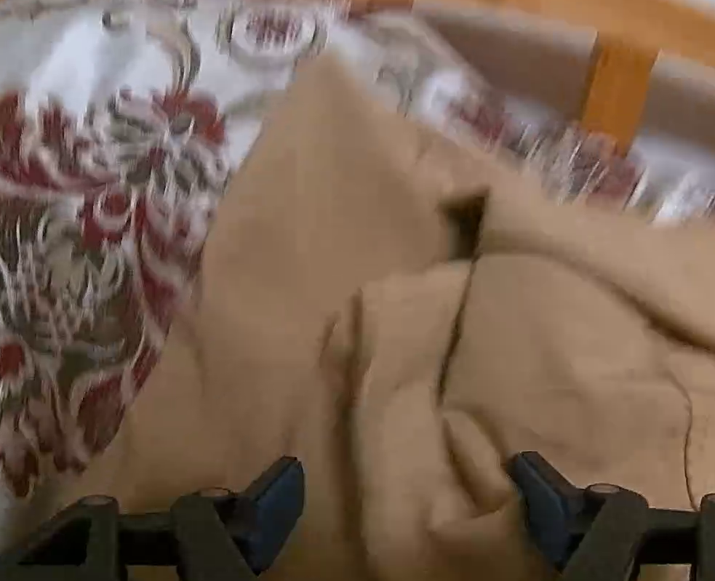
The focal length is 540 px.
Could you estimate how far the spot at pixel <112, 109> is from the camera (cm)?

approx. 19.9 cm

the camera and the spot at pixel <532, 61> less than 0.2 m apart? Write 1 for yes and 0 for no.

0

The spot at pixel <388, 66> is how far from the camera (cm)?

approx. 30.3 cm

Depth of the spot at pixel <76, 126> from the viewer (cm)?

approx. 18.5 cm

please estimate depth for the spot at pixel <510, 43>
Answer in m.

approx. 0.358 m

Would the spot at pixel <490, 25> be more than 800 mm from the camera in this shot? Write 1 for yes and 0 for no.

0

